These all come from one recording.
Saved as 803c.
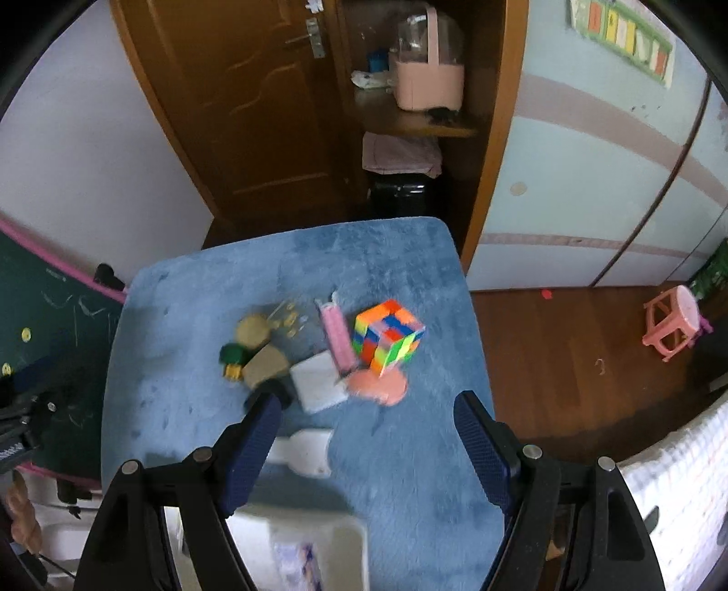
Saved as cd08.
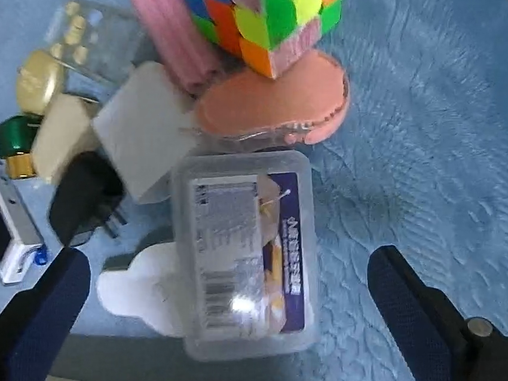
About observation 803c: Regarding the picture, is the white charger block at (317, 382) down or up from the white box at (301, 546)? up
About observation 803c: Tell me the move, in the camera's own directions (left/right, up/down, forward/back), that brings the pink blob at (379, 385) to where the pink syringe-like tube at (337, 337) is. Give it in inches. left 2.0 in / up 2.0 in / forward 1.3 in
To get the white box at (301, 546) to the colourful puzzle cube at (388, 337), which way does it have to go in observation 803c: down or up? up
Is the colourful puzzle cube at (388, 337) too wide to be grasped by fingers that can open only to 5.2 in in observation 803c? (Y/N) N
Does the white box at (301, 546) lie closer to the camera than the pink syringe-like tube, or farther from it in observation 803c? closer
